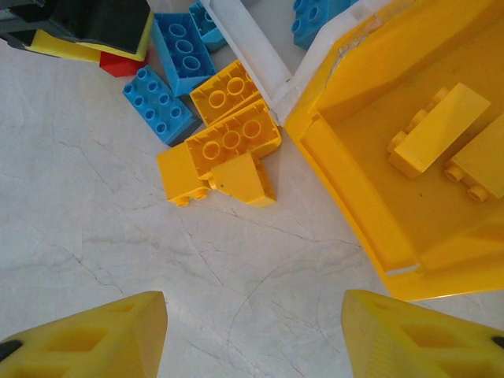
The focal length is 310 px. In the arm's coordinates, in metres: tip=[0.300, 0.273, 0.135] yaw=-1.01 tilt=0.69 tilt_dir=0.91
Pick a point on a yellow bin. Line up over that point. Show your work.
Yellow bin: at (346, 182)
Spot straight below the gripper: (302, 274)
Gap right in the picture ≈ 0.031 m
Gap up in the picture ≈ 0.053 m
Picture right, in the arm's axes = (cos(yaw), sin(yaw)) = (cos(-1.01), sin(-1.01)) = (0.532, -0.847)
Picture up, in the arm's axes = (-sin(yaw), cos(yaw)) = (0.847, 0.532)
Move = gap right × picture right + gap up × picture up = 0.031 × (0.532, -0.847) + 0.053 × (0.847, 0.532) = (0.061, 0.002) m
Goal = tip + move = (0.300, 0.273) + (0.061, 0.002) = (0.361, 0.275) m
Distance to move = √(0.061² + 0.002²) = 0.061 m
Lined up before the move (within 0.02 m)? 0.061 ≥ 0.02, so no
